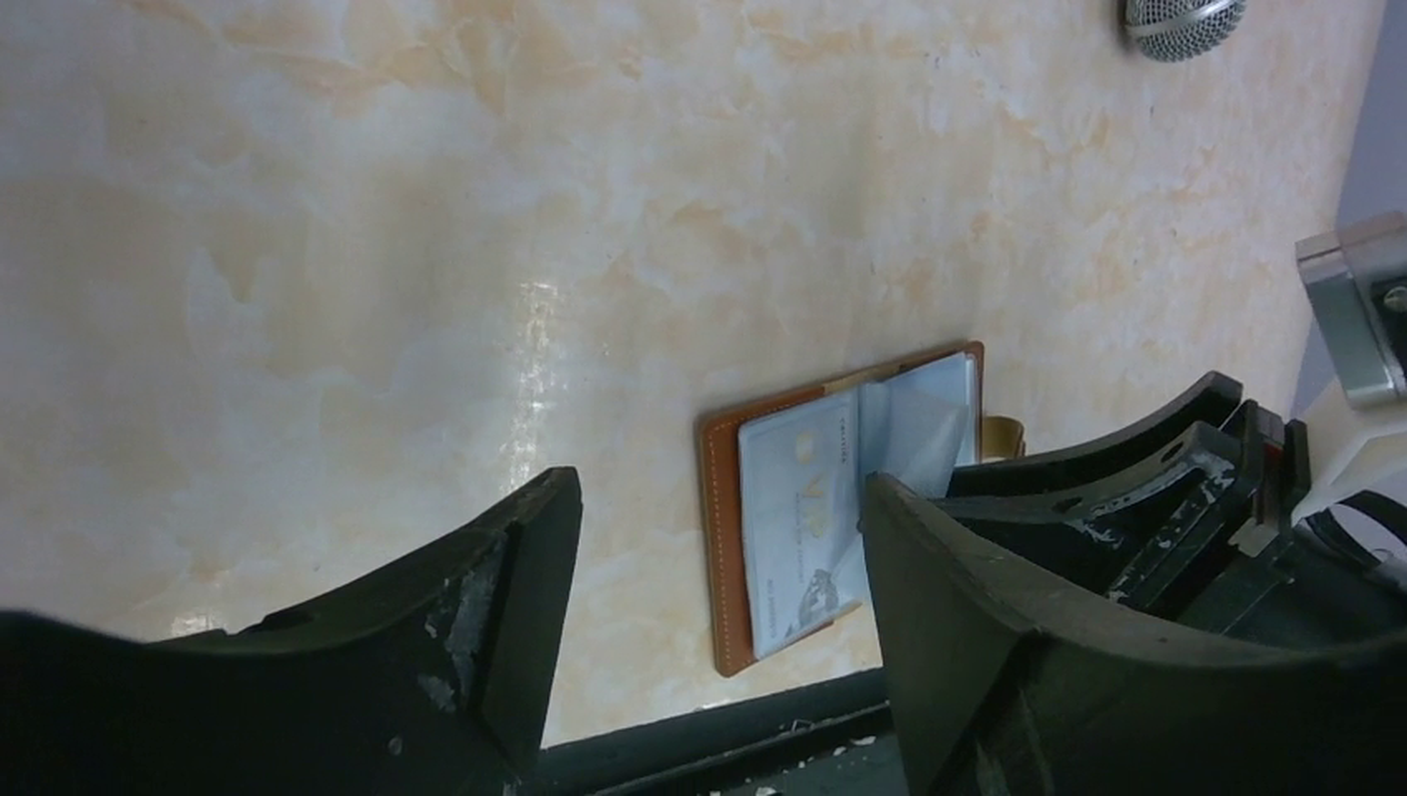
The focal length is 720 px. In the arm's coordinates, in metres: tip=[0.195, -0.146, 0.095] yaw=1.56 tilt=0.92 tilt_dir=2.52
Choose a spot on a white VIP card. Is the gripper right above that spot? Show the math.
White VIP card: at (798, 456)
Where the gripper would land: (547, 426)
Gap right in the picture: about 0.096 m
Gap up in the picture: about -0.022 m
Picture right, in the arm's axes = (cos(yaw), sin(yaw)) = (cos(1.56), sin(1.56)) = (0.011, 1.000)
Picture up, in the arm's axes = (-sin(yaw), cos(yaw)) = (-1.000, 0.011)
Move = gap right * picture right + gap up * picture up = 0.096 * (0.011, 1.000) + (-0.022) * (-1.000, 0.011) = (0.023, 0.096) m
Goal = tip + move = (0.195, -0.146) + (0.023, 0.096) = (0.218, -0.050) m
Distance to move = sqrt(0.023^2 + 0.096^2) = 0.099 m
Lined up (within 0.02 m)? 0.099 >= 0.02, so no
